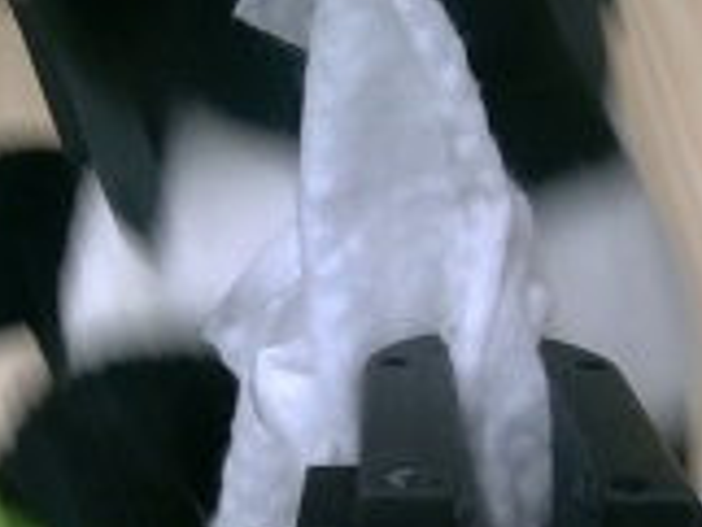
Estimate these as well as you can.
Q: Compared with the surface at column 590, row 424, is the surface at column 146, row 202 farther from the camera?
A: Yes
Q: Along the viewing direction, how far away is the surface at column 564, row 472 in inches?
A: Around 3.1 inches
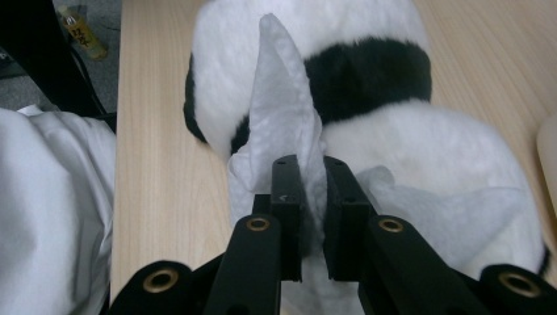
Q: Compared with the surface at column 326, row 215, is the surface at column 494, row 57 farther from the camera?
A: Yes
Q: Along the viewing direction, how far away is the surface at column 355, row 66 in inches?
A: Around 5.0 inches
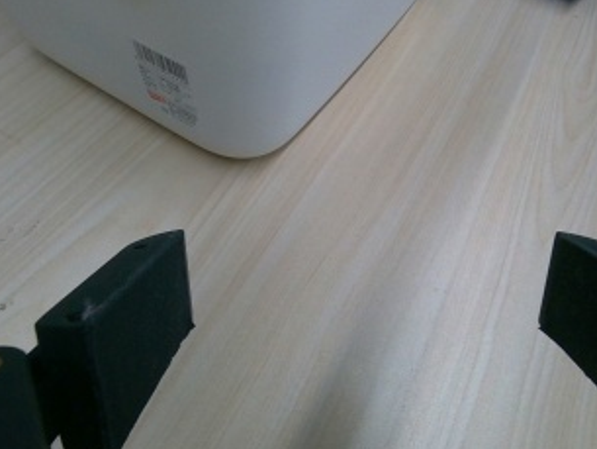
Q: Compared with the surface at column 372, row 202, is the surface at column 378, row 359 farther from the camera?
A: No
Q: Along the viewing direction, how far away is the surface at column 190, row 261 in inches?
A: Around 7.6 inches
